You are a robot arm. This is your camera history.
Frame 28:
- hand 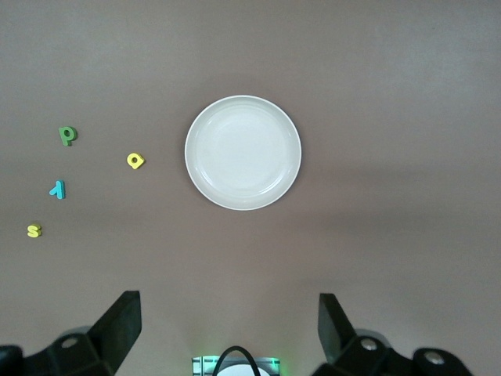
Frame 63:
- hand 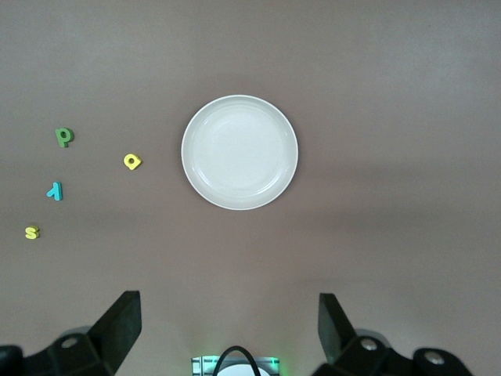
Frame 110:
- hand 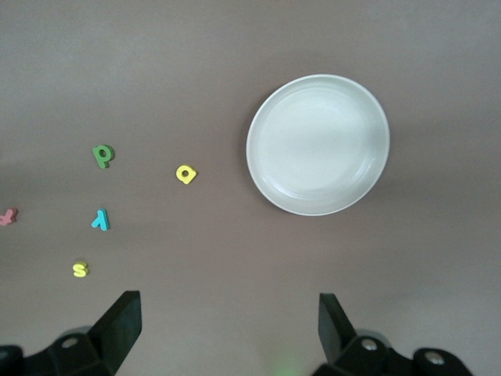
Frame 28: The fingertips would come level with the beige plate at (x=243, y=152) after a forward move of 384 mm.
